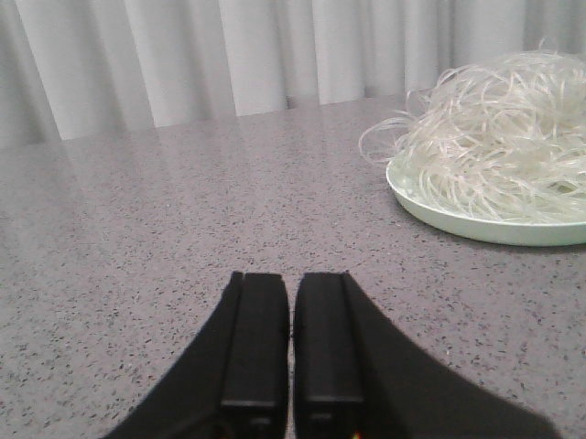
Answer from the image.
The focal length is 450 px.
Depth to point column 240, row 172, please. Report lengths in m.
0.460 m

How far does the camera sit from point column 37, row 384 (m)?
0.222 m

How much extra distance from the camera does point column 223, row 71 have compared with point column 305, row 359 (m)?
0.620 m

point column 420, row 227 further than 0.2 m from cam
yes

